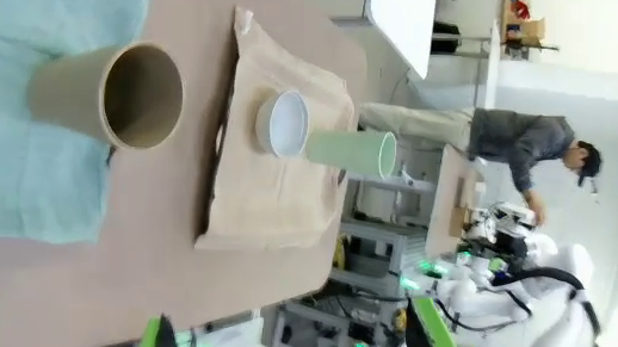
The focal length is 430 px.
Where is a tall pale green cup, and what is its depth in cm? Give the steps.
Position in the image: (363, 153)
Edge pixels: (350, 171), (351, 133)
Span in the image = √((351 - 350)² + (171 - 133)²) = 38 px
Actual span ≈ 7.1 cm
Distance = focal length · actual span / span in the image = 430 · 7.1 / 38 = 80.3 cm
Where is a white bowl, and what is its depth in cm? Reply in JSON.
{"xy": [283, 115], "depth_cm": 70.2}
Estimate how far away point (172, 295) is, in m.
0.584
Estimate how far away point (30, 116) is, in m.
0.361
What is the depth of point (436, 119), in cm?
269.8
